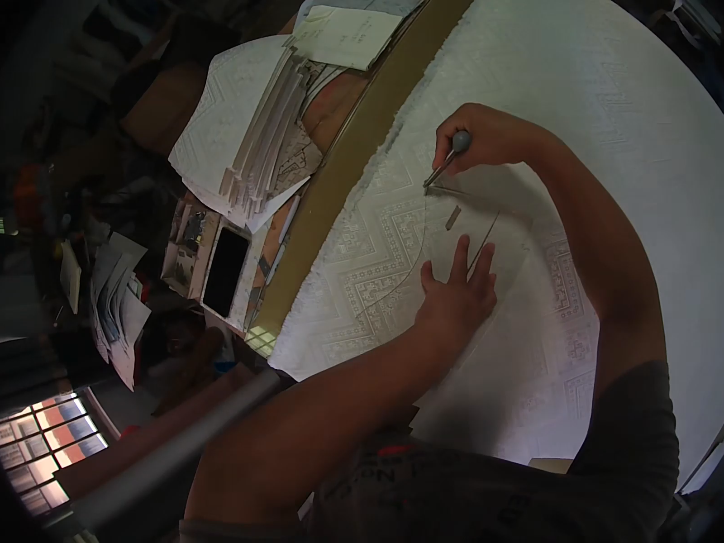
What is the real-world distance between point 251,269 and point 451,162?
1.206 ft

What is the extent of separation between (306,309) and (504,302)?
29.5 centimetres

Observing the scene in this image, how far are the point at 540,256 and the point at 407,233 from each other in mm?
200

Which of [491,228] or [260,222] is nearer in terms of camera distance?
[491,228]

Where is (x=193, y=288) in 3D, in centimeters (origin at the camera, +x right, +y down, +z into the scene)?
(-33.1, 3.5, 47.2)

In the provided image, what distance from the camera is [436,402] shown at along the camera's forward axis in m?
0.37

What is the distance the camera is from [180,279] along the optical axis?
508mm

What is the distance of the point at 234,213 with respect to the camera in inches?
16.47

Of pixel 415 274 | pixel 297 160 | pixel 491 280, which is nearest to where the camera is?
pixel 491 280

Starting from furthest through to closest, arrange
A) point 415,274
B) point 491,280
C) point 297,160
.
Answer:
point 297,160 > point 415,274 > point 491,280

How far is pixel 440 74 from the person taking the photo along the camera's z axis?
1.155ft

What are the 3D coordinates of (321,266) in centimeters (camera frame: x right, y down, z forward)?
(-6.0, -0.7, 40.7)

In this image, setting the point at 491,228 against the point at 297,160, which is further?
the point at 297,160

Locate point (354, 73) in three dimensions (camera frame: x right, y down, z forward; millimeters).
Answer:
(-19, -347, 398)

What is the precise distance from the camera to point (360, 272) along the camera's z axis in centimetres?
39.9

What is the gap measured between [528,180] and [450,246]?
6.21 inches

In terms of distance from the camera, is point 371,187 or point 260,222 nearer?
point 371,187

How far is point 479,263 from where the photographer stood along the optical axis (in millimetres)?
337

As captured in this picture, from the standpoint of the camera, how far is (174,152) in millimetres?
364

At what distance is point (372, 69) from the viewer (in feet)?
1.29

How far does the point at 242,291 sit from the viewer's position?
47.2cm

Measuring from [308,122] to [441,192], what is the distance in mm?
258

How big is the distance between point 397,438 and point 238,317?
34.8 centimetres
